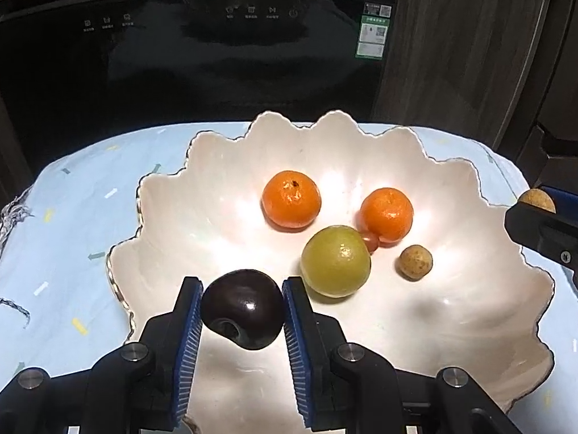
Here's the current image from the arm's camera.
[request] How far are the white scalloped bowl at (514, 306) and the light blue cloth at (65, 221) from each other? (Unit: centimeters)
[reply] 36.3
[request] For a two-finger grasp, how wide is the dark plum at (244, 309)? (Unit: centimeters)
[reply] 2.7
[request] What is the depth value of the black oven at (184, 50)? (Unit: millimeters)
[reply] 433
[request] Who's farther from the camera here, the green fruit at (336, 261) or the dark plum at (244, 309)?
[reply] green fruit
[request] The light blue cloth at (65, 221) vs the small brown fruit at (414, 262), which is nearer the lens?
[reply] small brown fruit
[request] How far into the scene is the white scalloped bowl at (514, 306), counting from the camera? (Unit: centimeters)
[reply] 17.6
